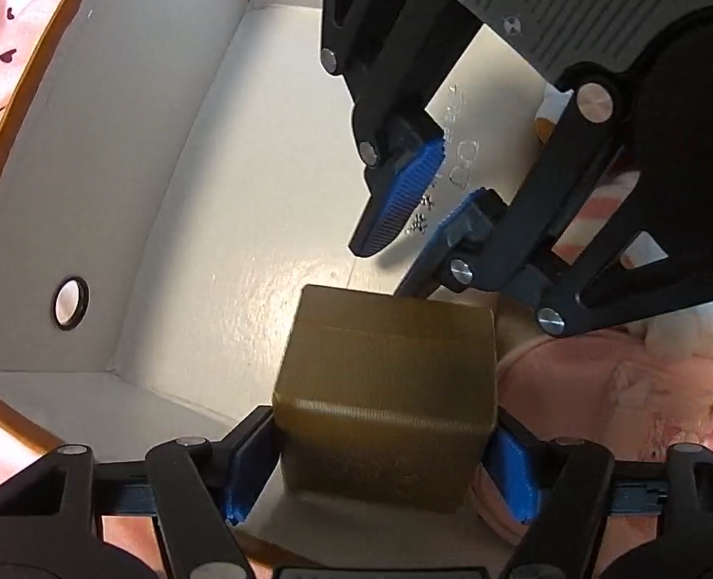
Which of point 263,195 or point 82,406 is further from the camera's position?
point 263,195

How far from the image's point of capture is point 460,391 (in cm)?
12.8

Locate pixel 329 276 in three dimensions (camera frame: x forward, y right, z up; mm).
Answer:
(213, -10, 5)

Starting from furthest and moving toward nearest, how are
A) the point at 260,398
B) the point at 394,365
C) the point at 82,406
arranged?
the point at 260,398 > the point at 82,406 > the point at 394,365

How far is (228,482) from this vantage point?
10.3 cm

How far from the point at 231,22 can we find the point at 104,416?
0.182 m

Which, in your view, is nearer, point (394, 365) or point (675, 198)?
point (675, 198)

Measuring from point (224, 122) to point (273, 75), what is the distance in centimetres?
2.9

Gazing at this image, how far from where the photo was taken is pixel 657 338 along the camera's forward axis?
0.141m

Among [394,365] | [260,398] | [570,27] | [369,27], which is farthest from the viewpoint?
[260,398]

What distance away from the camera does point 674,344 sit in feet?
0.454

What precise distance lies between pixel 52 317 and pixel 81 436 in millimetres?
63

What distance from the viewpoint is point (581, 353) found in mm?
151

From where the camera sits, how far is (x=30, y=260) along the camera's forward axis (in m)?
0.176

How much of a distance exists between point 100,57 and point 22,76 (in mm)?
39

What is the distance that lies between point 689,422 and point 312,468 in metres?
0.106

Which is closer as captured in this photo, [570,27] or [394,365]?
[570,27]

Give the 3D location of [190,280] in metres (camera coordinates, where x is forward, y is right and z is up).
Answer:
(0.222, -0.067, 0.004)

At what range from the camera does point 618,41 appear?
6.2 cm

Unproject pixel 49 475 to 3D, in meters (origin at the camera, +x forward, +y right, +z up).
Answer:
(0.083, -0.054, -0.032)

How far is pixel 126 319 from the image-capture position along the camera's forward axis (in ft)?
0.740

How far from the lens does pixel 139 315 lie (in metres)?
0.224

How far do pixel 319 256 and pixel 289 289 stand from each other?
0.057 ft
